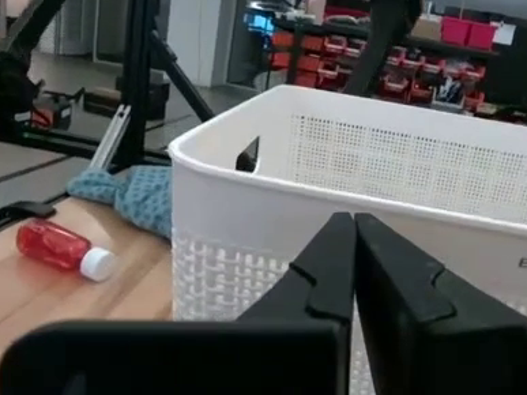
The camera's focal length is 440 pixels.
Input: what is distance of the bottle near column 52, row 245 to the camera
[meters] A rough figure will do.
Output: Roughly 0.43m
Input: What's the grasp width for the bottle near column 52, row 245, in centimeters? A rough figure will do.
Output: Roughly 3cm
